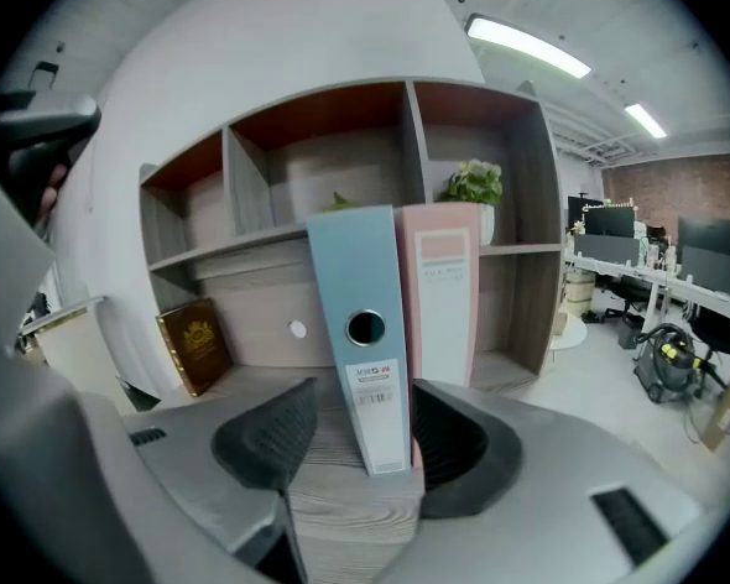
[INFO] deeper of the potted plant seen at (475, 181) and the point at (370, 167): point at (370, 167)
[INFO] deeper of the pink binder seen at (444, 303) and the brown book seen at (194, 345): brown book
[INFO] deeper of the light blue binder seen at (363, 340) and the point at (527, 323): point at (527, 323)
[INFO] deeper of the point at (428, 360) and the point at (202, 360): point at (202, 360)
[INFO] deeper of the point at (431, 207) and the point at (443, 319): point at (443, 319)
[INFO] distance from camera to the point at (265, 188) (cm): 34.8
[INFO] the pink binder seen at (444, 303) to the brown book seen at (194, 345) dist (cm): 56.9
[INFO] d(the potted plant seen at (475, 181), the light blue binder seen at (363, 340)) (cm): 29.3
